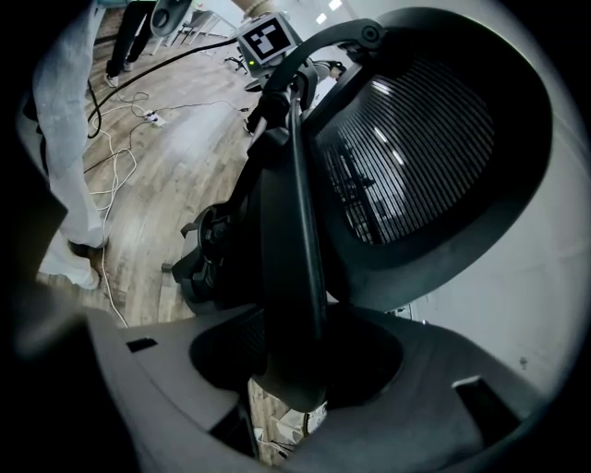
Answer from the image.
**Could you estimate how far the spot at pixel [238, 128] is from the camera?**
152.2 cm

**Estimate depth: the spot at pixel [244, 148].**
152.4 cm

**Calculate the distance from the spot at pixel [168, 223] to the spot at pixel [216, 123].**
132.3 cm

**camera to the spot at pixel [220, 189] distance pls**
113.3 cm

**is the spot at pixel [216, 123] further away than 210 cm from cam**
no

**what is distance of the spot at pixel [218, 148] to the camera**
120.6 cm

